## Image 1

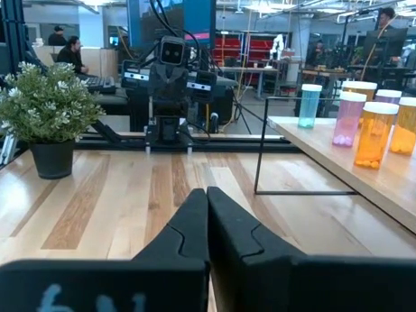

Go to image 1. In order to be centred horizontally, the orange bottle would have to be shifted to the left.
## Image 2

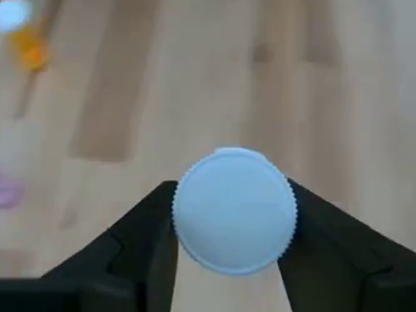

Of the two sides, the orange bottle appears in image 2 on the left.
